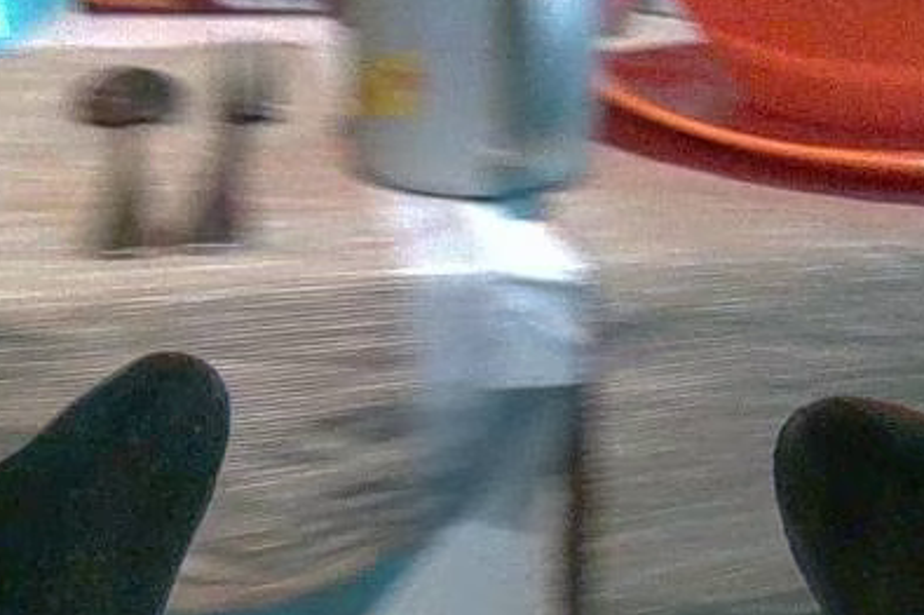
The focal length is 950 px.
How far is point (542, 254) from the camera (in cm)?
24.8
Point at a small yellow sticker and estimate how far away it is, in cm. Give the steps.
Pixel: (395, 76)
Edge pixels: (391, 55), (391, 116)
Size in pixels = 116 − 55 = 61 px
Physical size ≈ 1.7 cm
Distance from the camera = focal length × physical size ÷ size in pixels = 950 × 1.7 ÷ 61 = 26.5 cm
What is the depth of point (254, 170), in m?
0.306
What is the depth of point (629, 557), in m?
0.278
